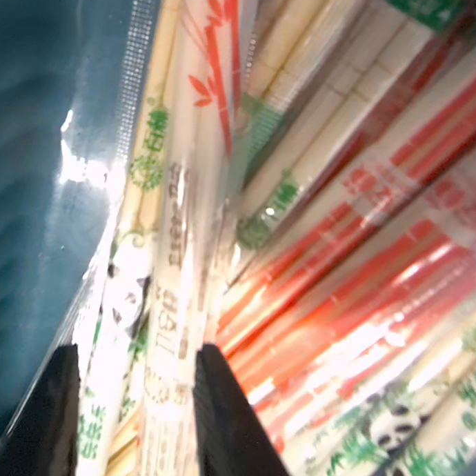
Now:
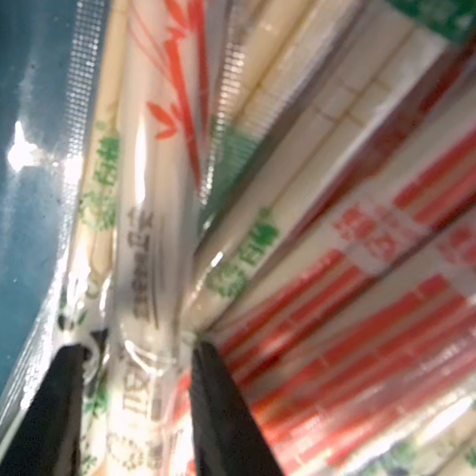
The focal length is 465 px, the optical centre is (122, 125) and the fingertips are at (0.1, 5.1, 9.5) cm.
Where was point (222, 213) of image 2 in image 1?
[250, 175]
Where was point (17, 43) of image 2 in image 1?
[77, 36]
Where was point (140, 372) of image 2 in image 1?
[172, 314]
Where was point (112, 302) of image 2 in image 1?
[155, 251]
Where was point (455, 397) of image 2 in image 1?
[445, 329]
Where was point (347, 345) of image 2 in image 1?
[353, 284]
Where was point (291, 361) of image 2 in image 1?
[306, 302]
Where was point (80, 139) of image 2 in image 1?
[131, 114]
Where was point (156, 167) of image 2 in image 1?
[195, 131]
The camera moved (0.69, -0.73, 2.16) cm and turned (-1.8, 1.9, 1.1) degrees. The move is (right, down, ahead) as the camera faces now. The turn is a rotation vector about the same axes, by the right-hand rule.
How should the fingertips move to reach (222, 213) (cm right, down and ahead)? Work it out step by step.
Same point in image 1: (250, 175)
Lens distortion: small
With the camera's turn undone = (250, 175) rotated by (1.8, -1.9, -1.1) degrees = (234, 158)
Shift in y = 158 - 213 = -55 px
Pixels from centre = 158 - 125 = 33 px
Depth = (focal length × move down - pixels from centre × move ahead) / shift = (465 × (-0.73) - 33 × 2.16) / (-55) = (-339.45 - 71.28) / (-55) = -410.73 / (-55) = 7.5 cm
Right of the camera = (x - centre x) × depth / focal length = (222 - 122) × 7.5 / 465 = 1.6 cm
Down from the camera = (y - centre y) × depth / focal length = (213 - 125) × 7.5 / 465 = 1.4 cm
Offset = (right, down, depth) - fingertips = (1.6, 1.4, 7.5) - (0.1, 5.1, 9.5) = (1.5, -3.7, -2.0) cm
Would closing now pinch that exact spot? no
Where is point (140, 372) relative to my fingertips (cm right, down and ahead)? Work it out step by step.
Same point in image 1: (172, 314)
Lens distortion: small
With the camera's turn undone = (172, 314) rotated by (1.8, -1.9, -1.1) degrees = (159, 296)
Shift in y = 296 - 372 = -76 px
Pixels from centre = 296 - 125 = 171 px
Depth = (focal length × move down - pixels from centre × move ahead) / shift = (465 × (-0.73) - 171 × 2.16) / (-76) = (-339.45 - 369.36) / (-76) = -708.81 / (-76) = 9.3 cm
Right of the camera ≈ 0.4 cm
Down from the camera ≈ 4.6 cm
Offset = (right, down, depth) - fingertips = (0.4, 4.6, 9.3) - (0.1, 5.1, 9.5) = (0.3, -0.5, -0.2) cm
Would closing now pinch that exact spot? yes
